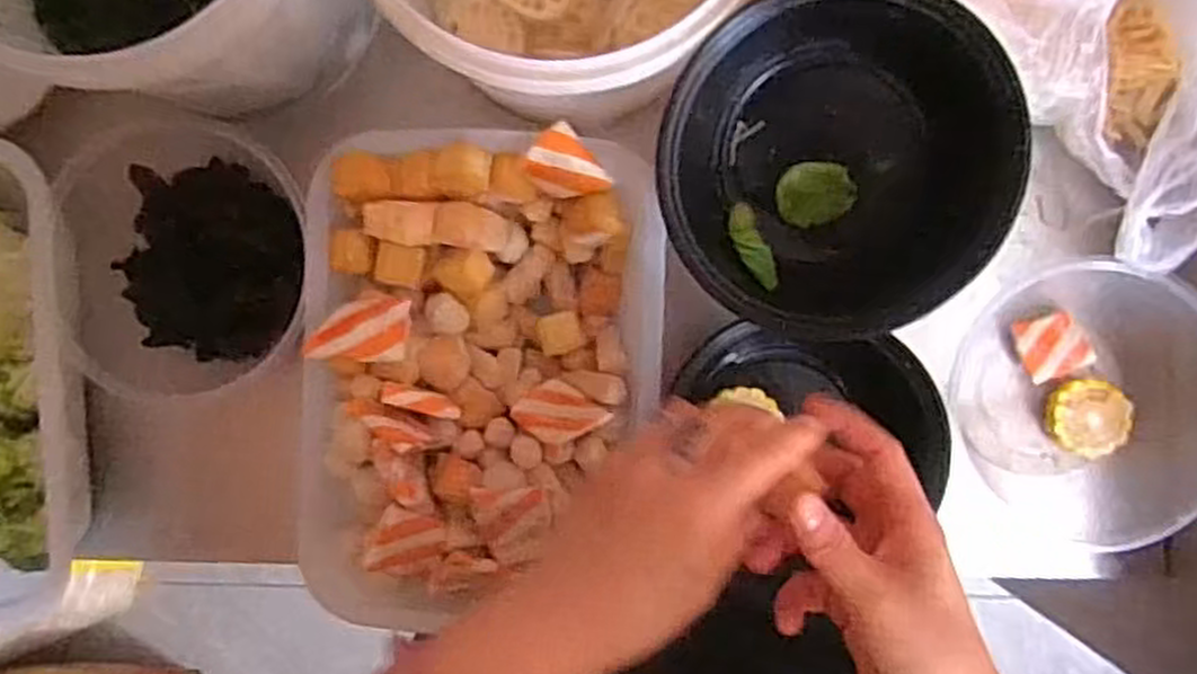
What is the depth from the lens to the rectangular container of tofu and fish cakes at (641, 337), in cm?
52.9
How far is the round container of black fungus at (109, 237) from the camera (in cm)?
55.1
